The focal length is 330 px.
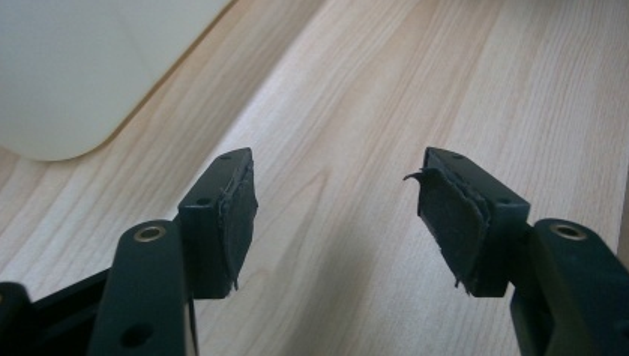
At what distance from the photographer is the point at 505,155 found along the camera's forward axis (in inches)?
6.07

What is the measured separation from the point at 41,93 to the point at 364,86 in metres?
0.131

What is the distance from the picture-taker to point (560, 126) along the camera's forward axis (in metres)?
0.162

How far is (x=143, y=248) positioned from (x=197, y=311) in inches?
2.63

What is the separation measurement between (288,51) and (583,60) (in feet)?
0.541

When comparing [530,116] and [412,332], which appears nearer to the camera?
[412,332]

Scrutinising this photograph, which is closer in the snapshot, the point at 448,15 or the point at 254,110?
the point at 254,110

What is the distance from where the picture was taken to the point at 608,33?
0.625ft

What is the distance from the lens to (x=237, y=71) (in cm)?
16.5

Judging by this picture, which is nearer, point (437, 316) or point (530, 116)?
point (437, 316)

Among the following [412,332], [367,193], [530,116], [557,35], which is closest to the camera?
[412,332]

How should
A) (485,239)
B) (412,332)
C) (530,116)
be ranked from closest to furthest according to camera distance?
(485,239), (412,332), (530,116)

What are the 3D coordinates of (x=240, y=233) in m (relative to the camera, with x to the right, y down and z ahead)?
(-0.020, 0.015, 0.087)

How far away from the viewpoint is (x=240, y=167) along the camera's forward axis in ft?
0.302

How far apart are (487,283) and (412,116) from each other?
0.338 ft

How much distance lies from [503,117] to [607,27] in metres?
0.103

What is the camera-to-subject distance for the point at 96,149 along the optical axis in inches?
5.66

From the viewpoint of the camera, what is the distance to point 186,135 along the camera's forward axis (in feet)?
0.489

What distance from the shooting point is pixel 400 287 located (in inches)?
5.04

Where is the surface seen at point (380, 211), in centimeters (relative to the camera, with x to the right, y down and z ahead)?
(2.8, 1.4, 14.0)

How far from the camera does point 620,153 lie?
158 millimetres

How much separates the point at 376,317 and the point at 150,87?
0.141 m

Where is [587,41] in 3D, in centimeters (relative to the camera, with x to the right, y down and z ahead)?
(15.9, -7.9, 18.7)
